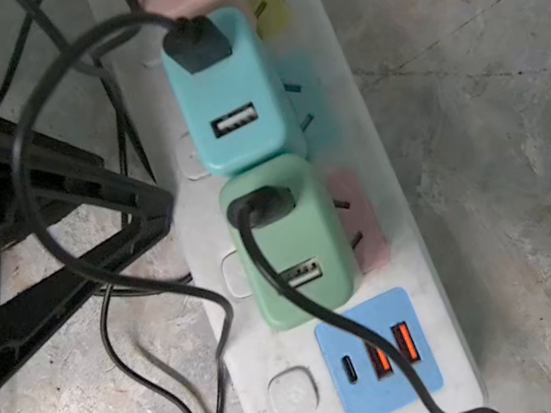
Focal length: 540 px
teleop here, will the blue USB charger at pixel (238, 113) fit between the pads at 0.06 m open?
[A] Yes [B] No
A
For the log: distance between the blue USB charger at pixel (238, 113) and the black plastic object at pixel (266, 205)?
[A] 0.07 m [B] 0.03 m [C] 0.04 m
B
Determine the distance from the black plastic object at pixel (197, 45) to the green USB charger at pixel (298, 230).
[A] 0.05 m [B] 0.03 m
A
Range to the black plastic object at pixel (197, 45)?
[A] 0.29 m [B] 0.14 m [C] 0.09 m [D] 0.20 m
B
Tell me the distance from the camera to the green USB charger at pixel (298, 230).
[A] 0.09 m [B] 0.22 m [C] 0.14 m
C
